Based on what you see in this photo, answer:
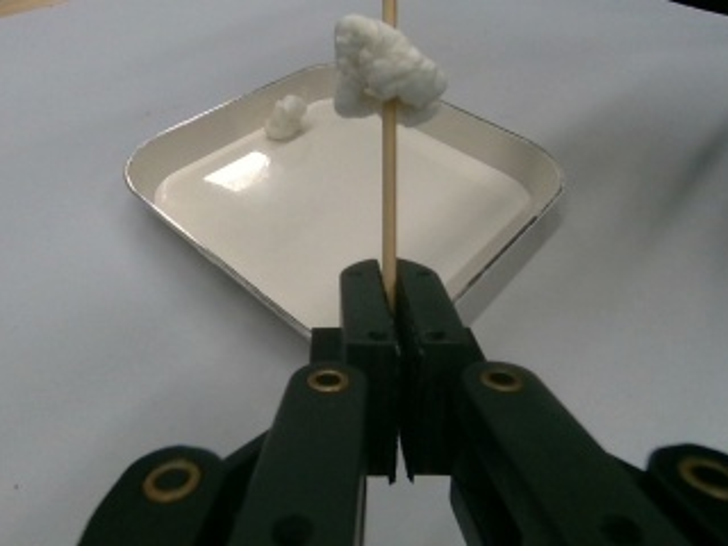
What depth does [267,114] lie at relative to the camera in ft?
0.83

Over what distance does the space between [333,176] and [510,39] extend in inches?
8.46

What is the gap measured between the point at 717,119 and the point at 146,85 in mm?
337

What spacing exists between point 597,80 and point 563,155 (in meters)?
0.10

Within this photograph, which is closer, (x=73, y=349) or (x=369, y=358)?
(x=369, y=358)

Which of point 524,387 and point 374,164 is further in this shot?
point 374,164

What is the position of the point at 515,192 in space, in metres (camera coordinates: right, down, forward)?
(0.071, -0.038, 0.237)

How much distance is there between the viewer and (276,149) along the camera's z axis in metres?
0.24

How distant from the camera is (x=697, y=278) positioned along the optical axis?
21.1 centimetres

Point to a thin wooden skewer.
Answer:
(390,160)

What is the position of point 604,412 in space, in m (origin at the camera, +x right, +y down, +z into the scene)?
(0.078, 0.046, 0.165)

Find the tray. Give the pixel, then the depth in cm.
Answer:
(192, 126), 22.5 cm

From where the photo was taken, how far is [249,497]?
51 mm

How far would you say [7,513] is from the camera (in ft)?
0.41

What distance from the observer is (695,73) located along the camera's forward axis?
34.5 centimetres

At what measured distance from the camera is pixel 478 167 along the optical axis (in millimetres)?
248

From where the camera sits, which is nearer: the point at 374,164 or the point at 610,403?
the point at 610,403

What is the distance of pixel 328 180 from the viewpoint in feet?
0.76

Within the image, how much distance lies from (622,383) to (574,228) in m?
0.08
